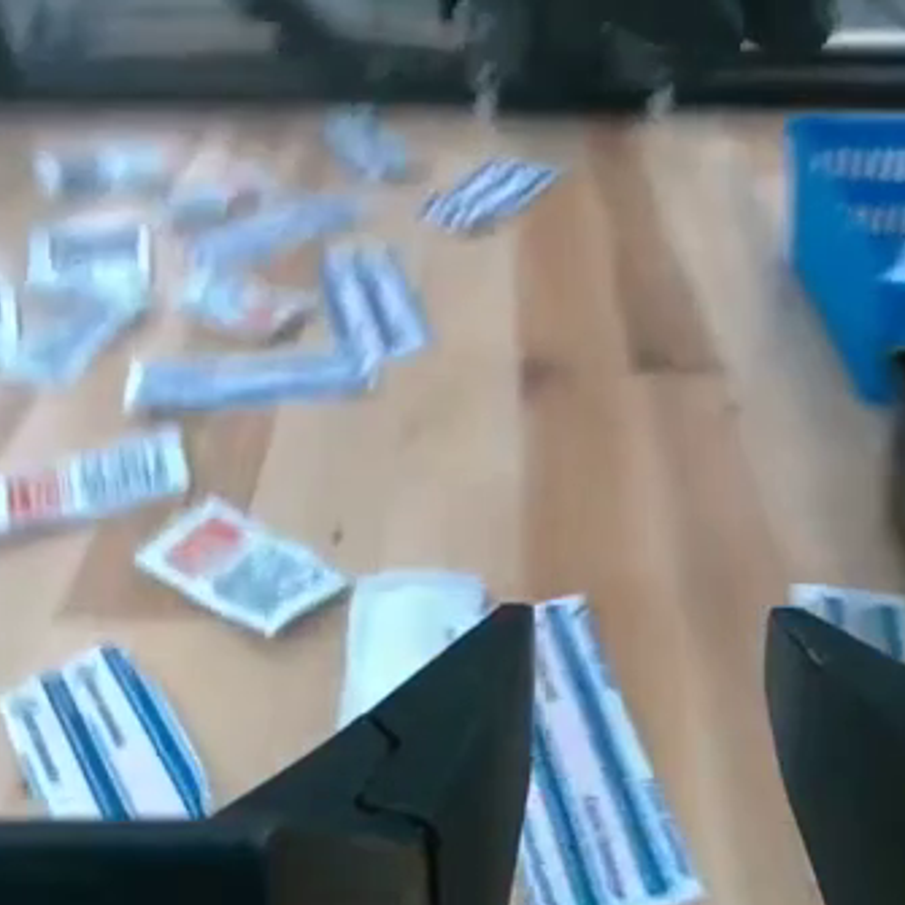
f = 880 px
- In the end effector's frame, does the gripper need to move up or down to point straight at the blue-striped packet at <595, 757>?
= down
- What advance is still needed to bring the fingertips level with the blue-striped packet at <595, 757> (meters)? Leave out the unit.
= 0.082
